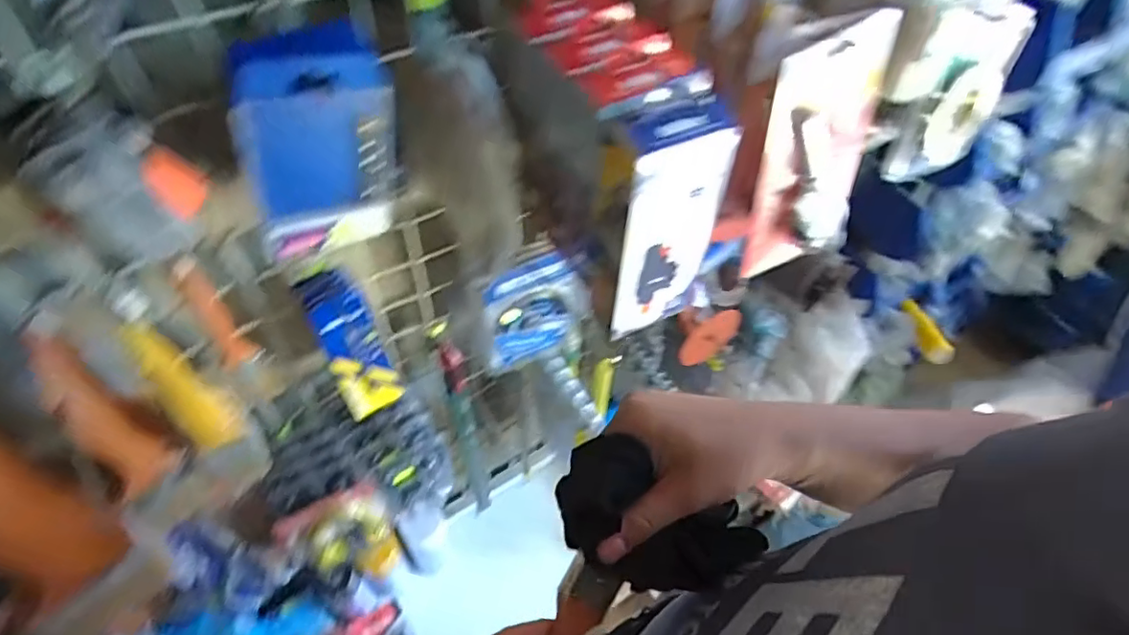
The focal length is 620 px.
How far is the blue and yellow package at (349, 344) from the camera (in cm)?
61.9
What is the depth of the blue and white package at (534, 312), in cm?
72.3
